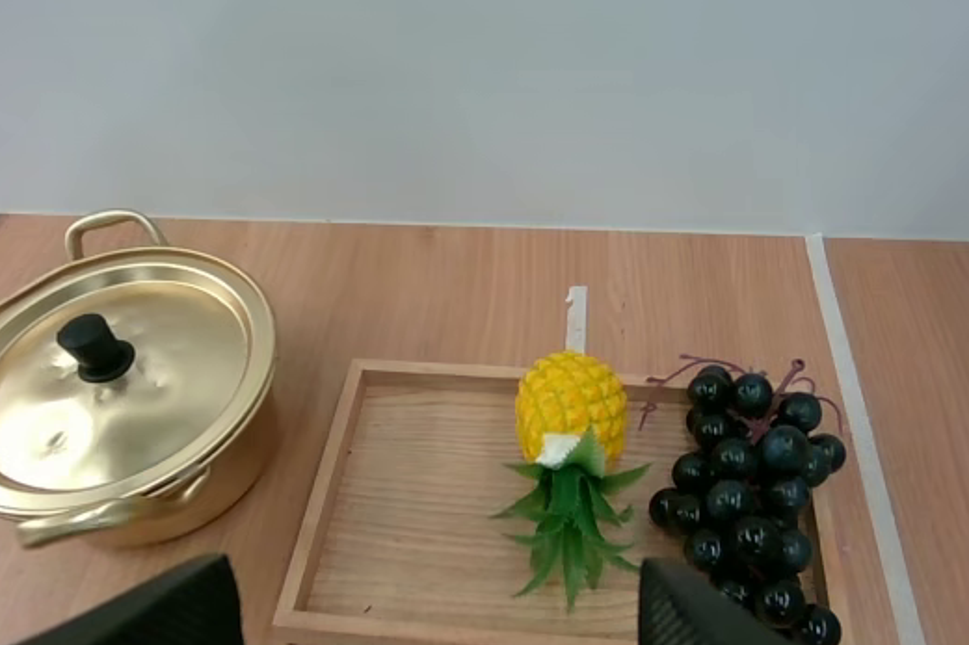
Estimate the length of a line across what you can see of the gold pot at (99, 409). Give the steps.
True size ≈ 16.4 cm
Opposite edges: (2, 514), (243, 273)
Apparent size = √((243 - 2)² + (514 - 273)²) = 341 px
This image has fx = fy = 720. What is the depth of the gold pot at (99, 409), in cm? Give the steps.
Distance = focal length × true size / apparent size = 720 × 16.4 / 341 = 34.6 cm
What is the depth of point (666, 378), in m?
0.44
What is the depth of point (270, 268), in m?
0.51
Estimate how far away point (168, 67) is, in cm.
44.4
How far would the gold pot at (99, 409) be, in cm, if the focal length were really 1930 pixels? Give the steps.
Distance = focal length × true size / apparent size = 1930 × 16.4 / 341 = 92.8 cm
